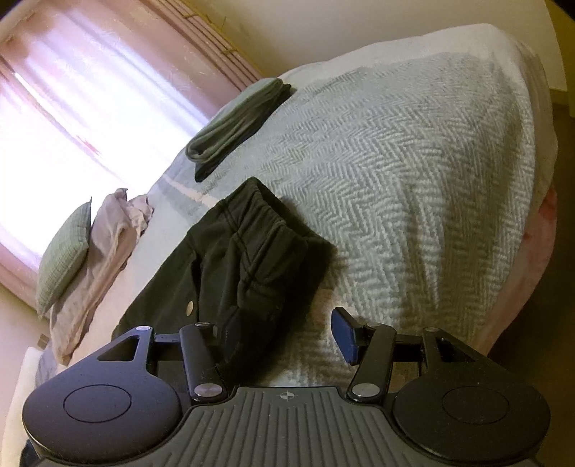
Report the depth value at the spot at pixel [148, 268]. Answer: 567 millimetres
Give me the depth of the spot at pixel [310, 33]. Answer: 1389 millimetres
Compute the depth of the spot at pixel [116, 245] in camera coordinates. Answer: 818 millimetres
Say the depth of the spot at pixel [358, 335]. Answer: 93 millimetres
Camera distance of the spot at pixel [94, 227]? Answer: 863 millimetres
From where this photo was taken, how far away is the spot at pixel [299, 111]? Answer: 449 millimetres
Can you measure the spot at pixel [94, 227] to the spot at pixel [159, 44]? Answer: 1787 millimetres
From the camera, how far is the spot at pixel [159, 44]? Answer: 1580 millimetres
